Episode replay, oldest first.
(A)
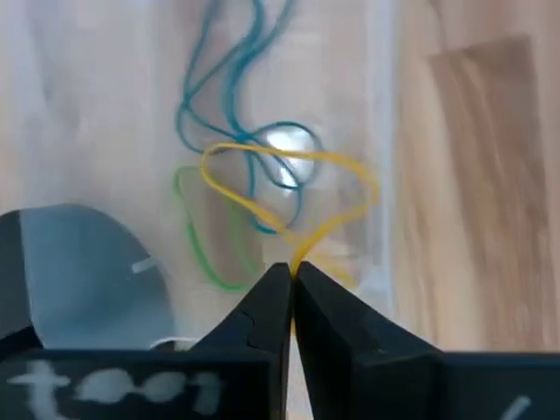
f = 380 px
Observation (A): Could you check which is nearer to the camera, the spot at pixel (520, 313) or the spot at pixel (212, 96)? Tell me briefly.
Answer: The spot at pixel (520, 313), I think.
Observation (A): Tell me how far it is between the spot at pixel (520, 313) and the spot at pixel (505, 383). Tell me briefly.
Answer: About 7 in apart.
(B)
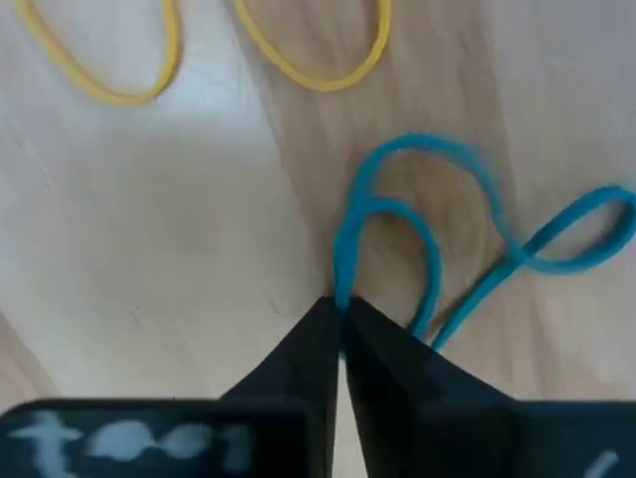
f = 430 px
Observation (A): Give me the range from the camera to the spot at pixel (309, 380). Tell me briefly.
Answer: Estimated at 3 in.
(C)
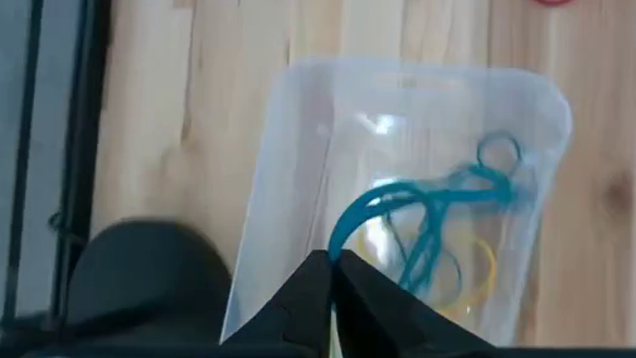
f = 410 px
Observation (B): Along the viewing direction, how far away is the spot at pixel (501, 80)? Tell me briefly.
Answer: It's 3 in away.
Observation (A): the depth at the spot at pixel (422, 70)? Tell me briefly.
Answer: I'd say 7 in.
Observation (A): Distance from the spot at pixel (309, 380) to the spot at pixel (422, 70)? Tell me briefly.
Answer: I get 6 in.
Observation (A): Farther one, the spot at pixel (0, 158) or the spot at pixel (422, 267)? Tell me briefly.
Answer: The spot at pixel (0, 158), I'd say.
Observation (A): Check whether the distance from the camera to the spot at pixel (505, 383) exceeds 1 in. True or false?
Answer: True
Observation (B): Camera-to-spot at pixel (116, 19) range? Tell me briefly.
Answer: I'd estimate 3 in.
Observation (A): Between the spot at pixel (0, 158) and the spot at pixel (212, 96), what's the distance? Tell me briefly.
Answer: The distance is about 6 in.
